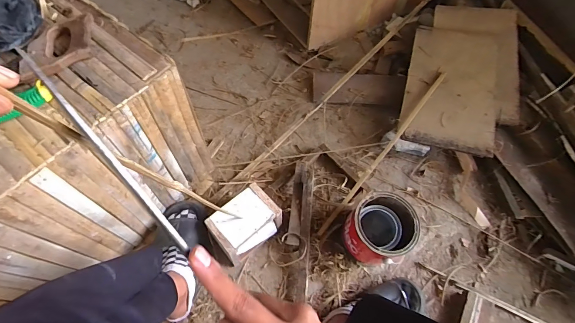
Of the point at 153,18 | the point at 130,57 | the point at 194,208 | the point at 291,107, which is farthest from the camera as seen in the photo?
the point at 153,18

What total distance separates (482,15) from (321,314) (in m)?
1.054

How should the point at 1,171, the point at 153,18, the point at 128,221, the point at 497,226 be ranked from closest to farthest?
the point at 1,171 → the point at 128,221 → the point at 497,226 → the point at 153,18

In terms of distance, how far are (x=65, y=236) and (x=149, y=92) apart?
0.312 meters

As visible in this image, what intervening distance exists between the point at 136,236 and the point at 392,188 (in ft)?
2.315

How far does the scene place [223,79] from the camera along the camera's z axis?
1.148 metres

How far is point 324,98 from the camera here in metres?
1.059

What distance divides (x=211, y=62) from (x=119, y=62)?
0.673 m

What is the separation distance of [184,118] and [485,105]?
855 mm

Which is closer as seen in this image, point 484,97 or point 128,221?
point 128,221

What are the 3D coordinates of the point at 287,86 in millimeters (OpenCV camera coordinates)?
(1, -269, 1140)

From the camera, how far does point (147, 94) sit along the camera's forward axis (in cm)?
54.3

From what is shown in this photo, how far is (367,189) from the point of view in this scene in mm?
921

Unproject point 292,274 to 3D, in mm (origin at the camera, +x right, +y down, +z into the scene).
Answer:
(12, 283, 801)

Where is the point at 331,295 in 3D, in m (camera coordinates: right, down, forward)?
(0.113, 0.342, 0.811)

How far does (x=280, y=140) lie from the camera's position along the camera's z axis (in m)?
0.995

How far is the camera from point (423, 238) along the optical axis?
2.898 feet

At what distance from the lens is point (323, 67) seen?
1.167m

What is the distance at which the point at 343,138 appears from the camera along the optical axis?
103.2 centimetres

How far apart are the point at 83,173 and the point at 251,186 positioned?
36.9cm

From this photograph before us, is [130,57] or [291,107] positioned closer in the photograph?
[130,57]

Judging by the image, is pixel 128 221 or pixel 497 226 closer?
pixel 128 221

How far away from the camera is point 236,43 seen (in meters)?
1.239
